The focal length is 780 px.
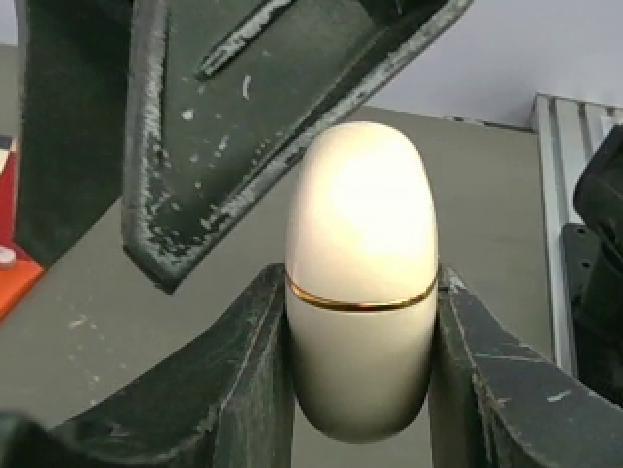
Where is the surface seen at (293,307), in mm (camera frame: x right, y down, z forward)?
(-2, 10, 112)

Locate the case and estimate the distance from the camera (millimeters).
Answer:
(361, 275), 105 millimeters

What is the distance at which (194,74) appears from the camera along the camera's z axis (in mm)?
135

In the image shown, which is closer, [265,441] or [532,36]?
[265,441]

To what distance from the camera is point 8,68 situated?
2.432ft

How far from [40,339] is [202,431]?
17.99 inches

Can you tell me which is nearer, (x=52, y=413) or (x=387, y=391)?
(x=387, y=391)

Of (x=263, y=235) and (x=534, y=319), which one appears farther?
(x=263, y=235)

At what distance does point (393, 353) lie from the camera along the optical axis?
109 mm

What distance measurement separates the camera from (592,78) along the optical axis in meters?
0.763

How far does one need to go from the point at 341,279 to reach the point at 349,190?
0.51 inches

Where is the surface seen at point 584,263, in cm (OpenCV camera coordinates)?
(20.5, 2.2, 57.7)

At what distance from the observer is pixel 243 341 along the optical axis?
0.343 feet

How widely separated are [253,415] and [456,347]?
0.032 metres

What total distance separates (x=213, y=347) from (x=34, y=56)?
145 millimetres

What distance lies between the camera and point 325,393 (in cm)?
11.3

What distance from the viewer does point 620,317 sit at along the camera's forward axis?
500 millimetres

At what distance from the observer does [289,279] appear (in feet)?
0.373
